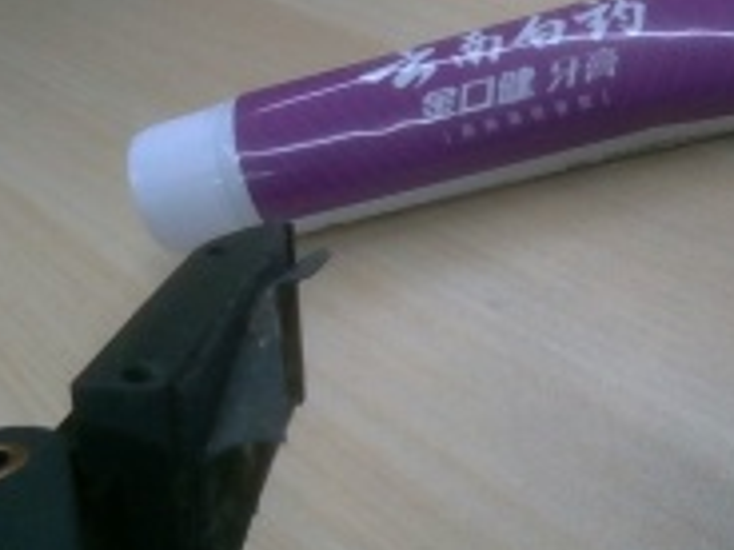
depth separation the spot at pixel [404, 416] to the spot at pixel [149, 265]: 0.044 m
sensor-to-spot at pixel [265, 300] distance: 0.087 m
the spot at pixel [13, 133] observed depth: 0.249 m
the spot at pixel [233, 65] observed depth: 0.232 m
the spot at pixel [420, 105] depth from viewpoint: 0.160 m
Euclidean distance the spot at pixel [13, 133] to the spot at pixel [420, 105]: 0.138 m
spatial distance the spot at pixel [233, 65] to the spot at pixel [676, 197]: 0.124 m
